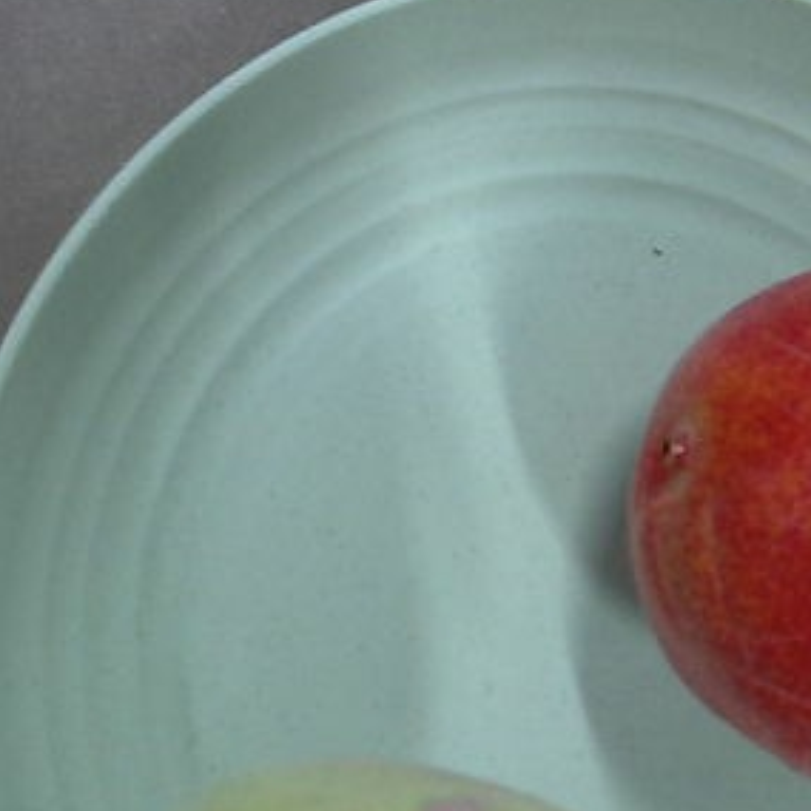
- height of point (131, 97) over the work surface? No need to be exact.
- Its height is 0 millimeters.
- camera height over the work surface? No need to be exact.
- It's 239 millimeters up.
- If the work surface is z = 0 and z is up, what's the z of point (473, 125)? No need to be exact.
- It's 15 millimeters up.
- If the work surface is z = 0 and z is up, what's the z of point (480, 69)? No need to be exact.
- Its height is 20 millimeters.
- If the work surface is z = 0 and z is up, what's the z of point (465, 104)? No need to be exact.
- Its height is 17 millimeters.
